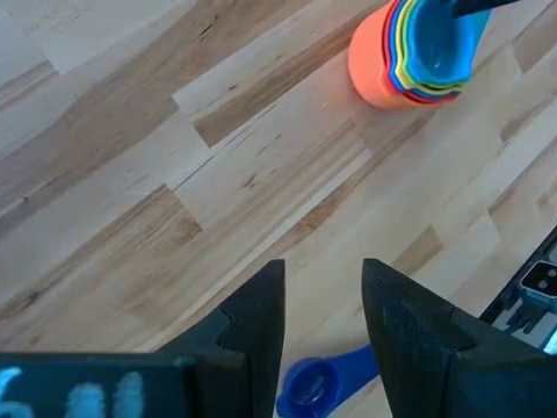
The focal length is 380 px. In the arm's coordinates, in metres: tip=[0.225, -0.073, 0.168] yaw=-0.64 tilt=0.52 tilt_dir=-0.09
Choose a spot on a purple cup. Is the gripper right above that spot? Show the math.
Purple cup: pixel (325, 374)
Spot straight below the gripper: (198, 219)
Offset right in the image ≈ 0.100 m
Offset up in the image ≈ -0.136 m
Image right, in the arm's axes = (cos(yaw), sin(yaw)) = (cos(-0.64), sin(-0.64)) = (0.802, -0.597)
Image up, in the arm's axes = (-sin(yaw), cos(yaw)) = (0.597, 0.802)
Move = offset right × image right + offset up × image up = 0.100 × (0.802, -0.597) + (-0.136) × (0.597, 0.802) = (-0.001, -0.169) m
Target = tip + move = (0.225, -0.073) + (-0.001, -0.169) = (0.224, -0.242) m
Length of the move = √((-0.001)² + (-0.169)²) = 0.169 m
Lined up (within 0.02 m)? 0.169 ≥ 0.02, so no
